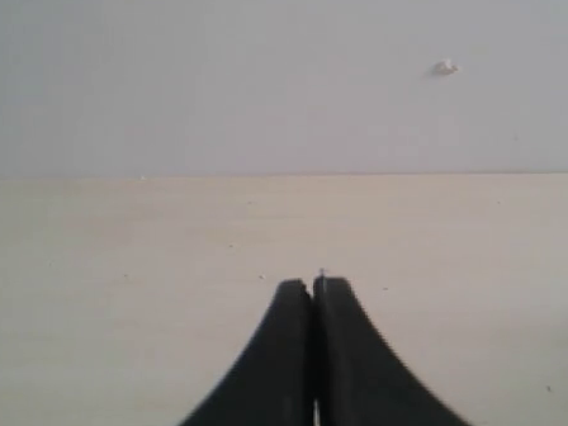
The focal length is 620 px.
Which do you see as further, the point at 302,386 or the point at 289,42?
the point at 289,42

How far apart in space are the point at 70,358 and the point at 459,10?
46.8cm

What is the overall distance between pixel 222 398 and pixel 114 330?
42.1cm

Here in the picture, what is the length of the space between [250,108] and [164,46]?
0.110 meters

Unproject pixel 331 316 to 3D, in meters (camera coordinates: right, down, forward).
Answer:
(0.008, 0.016, 0.100)

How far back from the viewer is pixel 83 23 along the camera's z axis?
0.628 meters

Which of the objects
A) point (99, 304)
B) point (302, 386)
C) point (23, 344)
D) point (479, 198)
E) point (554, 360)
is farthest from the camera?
point (479, 198)

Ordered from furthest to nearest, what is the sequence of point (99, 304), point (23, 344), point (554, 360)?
point (99, 304) → point (23, 344) → point (554, 360)

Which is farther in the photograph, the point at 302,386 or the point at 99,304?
the point at 99,304

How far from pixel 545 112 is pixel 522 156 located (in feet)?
0.183

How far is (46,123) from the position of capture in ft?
2.264

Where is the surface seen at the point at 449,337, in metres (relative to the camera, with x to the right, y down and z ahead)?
(0.119, 0.089, 0.455)

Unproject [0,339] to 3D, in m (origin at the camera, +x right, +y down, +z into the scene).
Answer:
(-0.206, 0.091, 0.475)

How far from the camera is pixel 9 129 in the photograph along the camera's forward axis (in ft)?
2.282

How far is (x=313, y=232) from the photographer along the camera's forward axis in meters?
0.597

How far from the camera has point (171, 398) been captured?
1.364 feet

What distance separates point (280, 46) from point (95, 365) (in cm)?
35.6

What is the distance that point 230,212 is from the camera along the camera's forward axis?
63.9cm

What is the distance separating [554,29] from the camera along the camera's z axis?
0.613 meters

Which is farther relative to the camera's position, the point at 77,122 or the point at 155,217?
the point at 77,122

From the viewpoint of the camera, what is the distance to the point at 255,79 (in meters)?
0.652

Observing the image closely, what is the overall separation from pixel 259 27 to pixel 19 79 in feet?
0.856

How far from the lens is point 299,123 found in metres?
0.678
